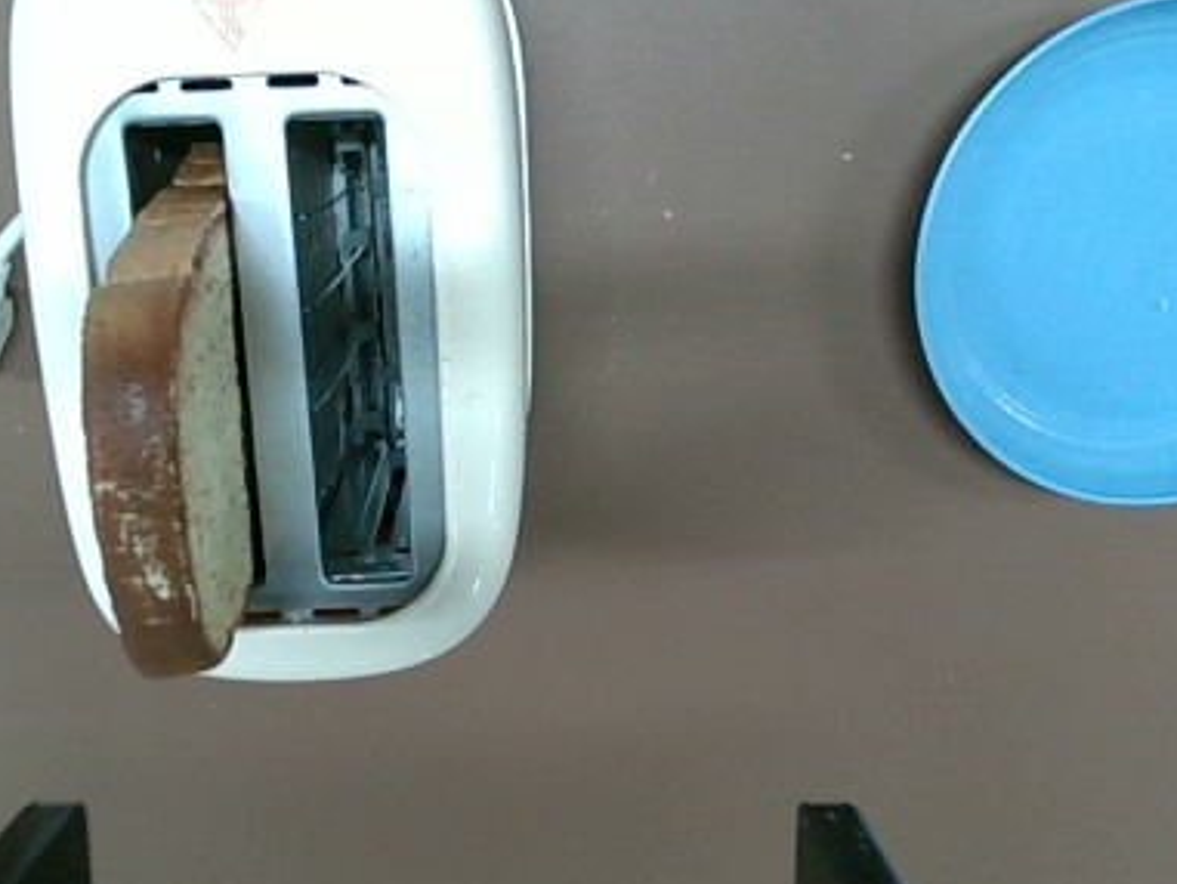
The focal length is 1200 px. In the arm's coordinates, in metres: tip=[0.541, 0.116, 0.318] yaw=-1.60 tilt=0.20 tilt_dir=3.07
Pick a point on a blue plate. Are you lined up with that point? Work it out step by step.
Blue plate: at (1175, 245)
Going straight down, the gripper lands at: (487, 427)
Gap right in the image ≈ 0.268 m
Gap up in the image ≈ 0.015 m
Image right, in the arm's axes = (cos(yaw), sin(yaw)) = (cos(-1.60), sin(-1.60)) = (-0.029, -1.000)
Image up, in the arm's axes = (-sin(yaw), cos(yaw)) = (1.000, -0.029)
Move = gap right × image right + gap up × image up = 0.268 × (-0.029, -1.000) + 0.015 × (1.000, -0.029) = (0.007, -0.268) m
Goal = tip + move = (0.541, 0.116) + (0.007, -0.268) = (0.548, -0.152) m
Distance to move = √(0.007² + (-0.268)²) = 0.268 m
Lined up (within 0.02 m)? 0.268 ≥ 0.02, so no
